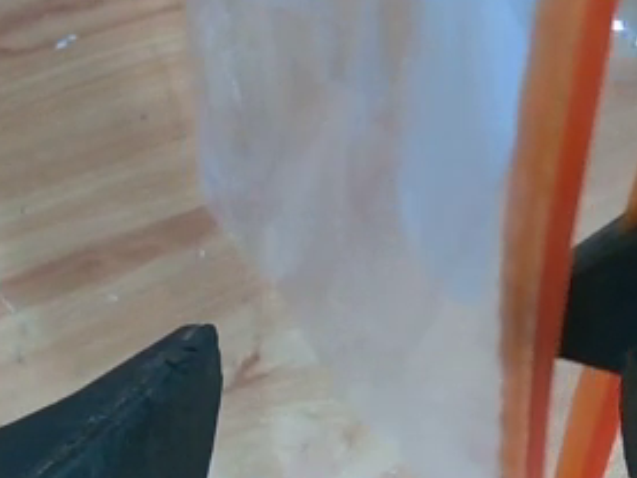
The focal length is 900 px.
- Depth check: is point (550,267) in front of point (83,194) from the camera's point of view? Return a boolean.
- True
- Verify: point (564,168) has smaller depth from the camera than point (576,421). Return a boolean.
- True
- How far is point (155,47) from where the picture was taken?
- Roughly 14.9 inches.
